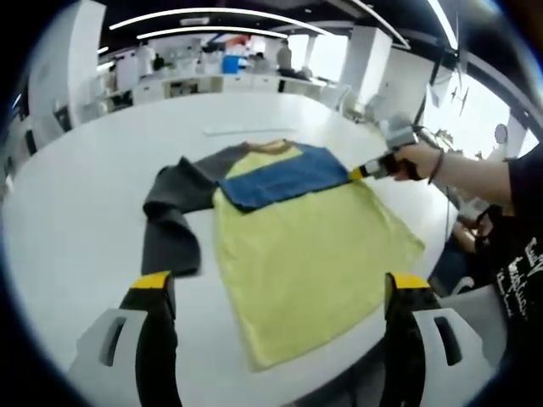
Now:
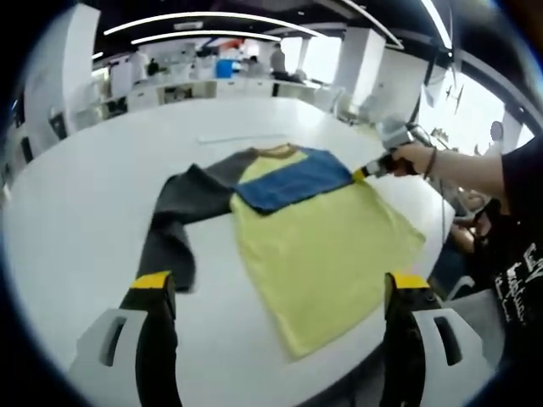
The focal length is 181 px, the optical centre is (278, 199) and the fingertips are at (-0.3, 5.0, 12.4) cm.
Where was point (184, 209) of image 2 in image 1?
[171, 202]
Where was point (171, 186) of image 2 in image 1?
[161, 178]
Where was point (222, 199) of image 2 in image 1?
[206, 194]
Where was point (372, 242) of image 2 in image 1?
[367, 244]
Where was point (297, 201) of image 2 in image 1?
[283, 199]
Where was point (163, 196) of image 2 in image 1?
[153, 188]
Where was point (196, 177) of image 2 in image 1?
[186, 170]
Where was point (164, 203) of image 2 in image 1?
[153, 196]
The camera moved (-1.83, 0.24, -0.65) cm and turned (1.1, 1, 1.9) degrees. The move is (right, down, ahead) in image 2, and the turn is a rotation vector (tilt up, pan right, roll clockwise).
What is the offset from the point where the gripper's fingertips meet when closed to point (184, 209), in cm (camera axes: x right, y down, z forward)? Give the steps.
Same point in image 1: (171, 202)
Lens distortion: too large to triangulate
Estimated depth ≈ 26.6 cm
Right of the camera ≈ -15.3 cm
Down from the camera ≈ 1.7 cm
Offset = (right, down, depth) - fingertips = (-15.3, 1.7, 26.6) - (-0.3, 5.0, 12.4) = (-15.0, -3.3, 14.2) cm
Between the fingers? no
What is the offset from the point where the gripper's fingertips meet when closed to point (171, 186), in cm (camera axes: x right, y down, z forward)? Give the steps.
Same point in image 1: (161, 178)
Lens distortion: too large to triangulate
Estimated depth ≈ 29.4 cm
Right of the camera ≈ -19.8 cm
Down from the camera ≈ -2.4 cm
Offset = (right, down, depth) - fingertips = (-19.8, -2.4, 29.4) - (-0.3, 5.0, 12.4) = (-19.5, -7.4, 17.0) cm
Between the fingers? no
